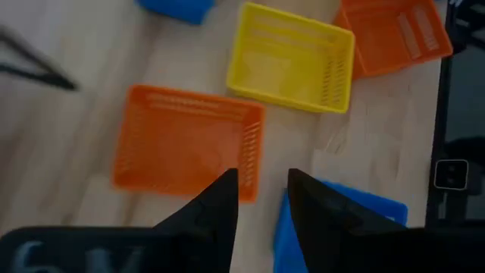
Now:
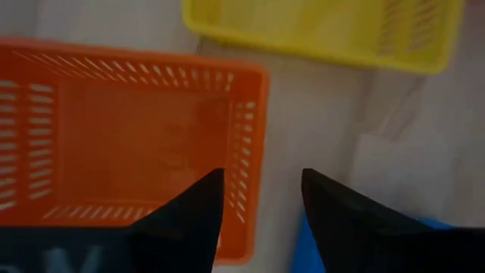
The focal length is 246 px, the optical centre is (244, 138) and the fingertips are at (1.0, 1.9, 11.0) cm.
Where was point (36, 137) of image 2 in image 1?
[132, 140]
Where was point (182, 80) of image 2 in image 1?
[220, 111]
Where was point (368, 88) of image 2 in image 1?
[317, 124]
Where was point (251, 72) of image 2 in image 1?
[256, 107]
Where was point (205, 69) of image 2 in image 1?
[233, 105]
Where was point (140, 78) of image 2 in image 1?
[199, 109]
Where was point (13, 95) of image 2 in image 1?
[129, 116]
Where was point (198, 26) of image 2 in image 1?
[234, 86]
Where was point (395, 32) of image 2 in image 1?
[328, 93]
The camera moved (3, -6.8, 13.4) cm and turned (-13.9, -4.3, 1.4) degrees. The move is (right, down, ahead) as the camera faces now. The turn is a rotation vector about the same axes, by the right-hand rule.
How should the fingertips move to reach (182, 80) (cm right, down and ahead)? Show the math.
In image 1: (220, 111)
Lens distortion: small
Without the rotation = (220, 111) rotated by (13.9, 4.3, -1.4) degrees = (236, 48)
Disparity in x = 236 - 182 = 54 px
Pixels from centre = 236 - 244 = -8 px
Depth = (focal length * move right - pixels from centre * move ahead) / disparity = (246 * 3 - (-8) * 13.4) / 54 = (738 - (-107.2)) / 54 = 845.2 / 54 = 15.7 cm
Right of the camera = (x - centre x) * depth / focal length = (182 - 244) * 15.7 / 246 = -4.0 cm
Down from the camera = (y - centre y) * depth / focal length = (80 - 138) * 15.7 / 246 = -3.7 cm
From the fingertips = (right, down, depth) - fingertips = (-4.0, -3.7, 15.7) - (1.0, 1.9, 11.0) = (-5.0, -5.6, 4.7) cm
Between the fingers? no
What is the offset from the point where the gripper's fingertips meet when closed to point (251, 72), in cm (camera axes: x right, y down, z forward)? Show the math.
In image 1: (256, 107)
Lens distortion: small
Without the rotation = (256, 107) rotated by (13.9, 4.3, -1.4) degrees = (274, 42)
Disparity in y = 42 - 72 = -30 px
Pixels from centre = 42 - 138 = -96 px
Depth = (focal length * move down - pixels from centre * move ahead) / disparity = (246 * (-6.8) - (-96) * 13.4) / (-30) = (-1672.8 - (-1286.4)) / (-30) = -386.4 / (-30) = 12.9 cm
Right of the camera = (x - centre x) * depth / focal length = (251 - 244) * 12.9 / 246 = 0.4 cm
Down from the camera = (y - centre y) * depth / focal length = (72 - 138) * 12.9 / 246 = -3.5 cm
From the fingertips = (right, down, depth) - fingertips = (0.4, -3.5, 12.9) - (1.0, 1.9, 11.0) = (-0.6, -5.4, 1.9) cm
Between the fingers? no
